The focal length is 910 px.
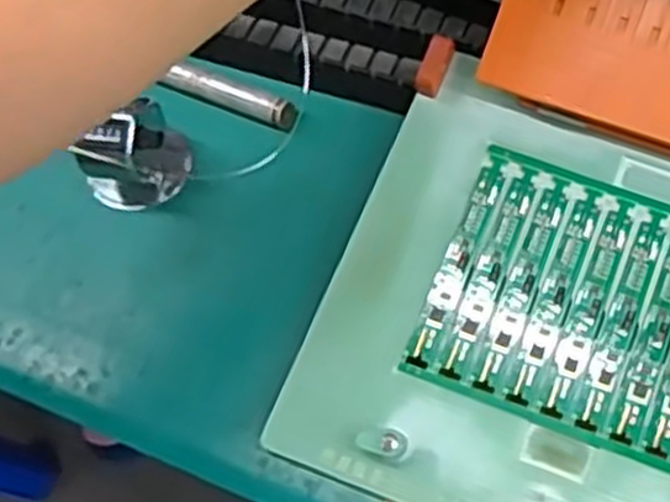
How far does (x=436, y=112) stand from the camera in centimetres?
46.4

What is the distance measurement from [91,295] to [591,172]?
0.26m

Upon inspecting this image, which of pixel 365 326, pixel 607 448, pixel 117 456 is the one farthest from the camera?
pixel 117 456

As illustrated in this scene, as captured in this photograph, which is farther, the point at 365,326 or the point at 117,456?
the point at 117,456

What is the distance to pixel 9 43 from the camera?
30.0 centimetres

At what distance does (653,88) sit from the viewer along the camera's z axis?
0.42 meters

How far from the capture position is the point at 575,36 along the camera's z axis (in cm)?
42.6

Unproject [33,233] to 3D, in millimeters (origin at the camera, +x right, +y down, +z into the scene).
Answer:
(-150, -11, 512)

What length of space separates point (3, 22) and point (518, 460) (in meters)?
0.27

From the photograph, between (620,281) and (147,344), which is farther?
(147,344)

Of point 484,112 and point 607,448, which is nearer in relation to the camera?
point 607,448

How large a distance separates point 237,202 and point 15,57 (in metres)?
0.20

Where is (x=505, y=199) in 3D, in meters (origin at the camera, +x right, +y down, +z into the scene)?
(0.085, -0.026, 0.442)

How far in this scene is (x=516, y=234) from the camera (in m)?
0.44

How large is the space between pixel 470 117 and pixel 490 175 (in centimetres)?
3.4

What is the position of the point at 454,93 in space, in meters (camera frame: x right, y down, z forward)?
(0.063, -0.082, 0.464)

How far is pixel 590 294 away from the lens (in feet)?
1.38

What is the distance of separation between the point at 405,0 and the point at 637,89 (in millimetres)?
175

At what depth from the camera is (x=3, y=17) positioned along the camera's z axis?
11.54 inches

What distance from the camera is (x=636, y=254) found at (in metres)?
0.42

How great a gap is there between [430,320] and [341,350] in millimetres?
44

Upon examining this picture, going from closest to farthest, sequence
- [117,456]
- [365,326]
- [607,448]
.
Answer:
[607,448] < [365,326] < [117,456]

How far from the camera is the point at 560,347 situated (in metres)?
0.42
